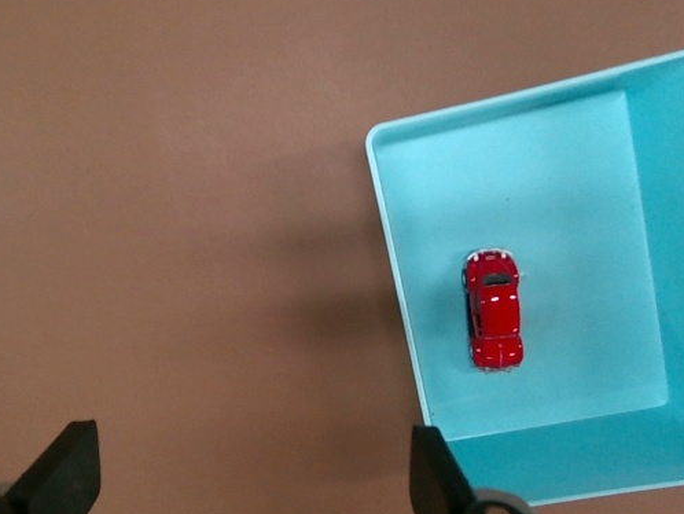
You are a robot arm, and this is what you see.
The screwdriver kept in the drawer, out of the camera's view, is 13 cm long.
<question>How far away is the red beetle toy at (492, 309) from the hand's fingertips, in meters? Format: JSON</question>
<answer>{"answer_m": 0.347}</answer>
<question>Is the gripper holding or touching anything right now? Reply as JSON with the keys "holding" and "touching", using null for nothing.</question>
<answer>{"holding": null, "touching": null}</answer>
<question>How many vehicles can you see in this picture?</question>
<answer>There is one vehicle.</answer>
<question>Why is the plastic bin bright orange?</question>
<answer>The bin isn't orange; it is a light turquoise blue.</answer>
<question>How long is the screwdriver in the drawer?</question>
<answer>13 cm</answer>
